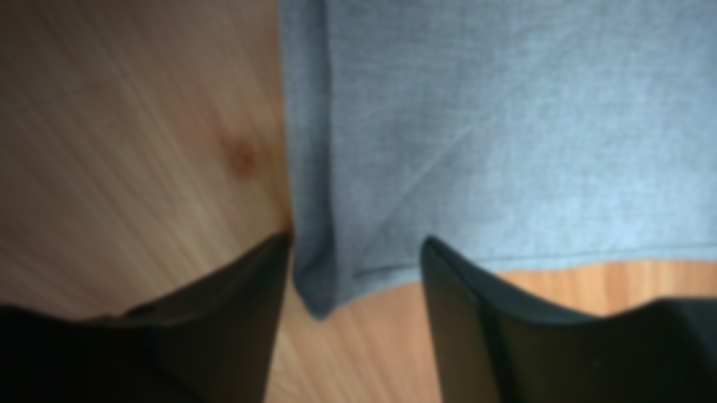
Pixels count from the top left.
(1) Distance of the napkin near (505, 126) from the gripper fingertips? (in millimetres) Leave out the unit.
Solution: 79
